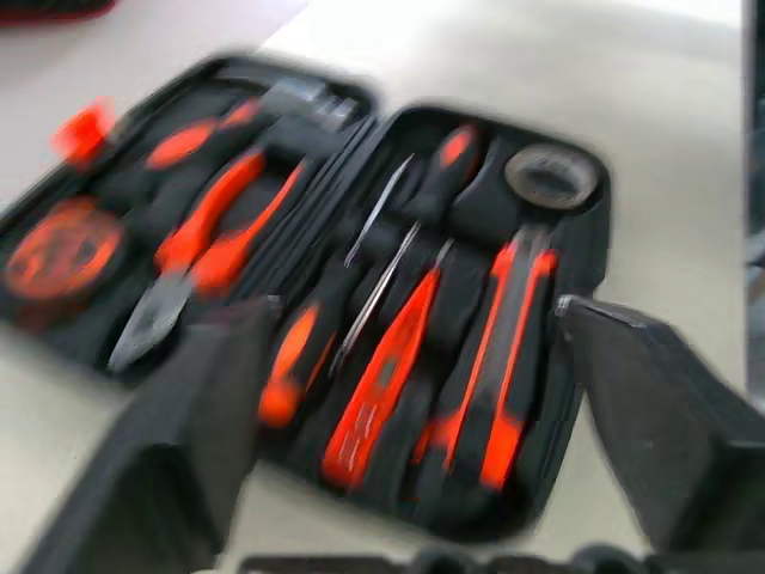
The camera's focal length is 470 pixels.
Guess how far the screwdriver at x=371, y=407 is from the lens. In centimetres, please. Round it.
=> around 20 cm
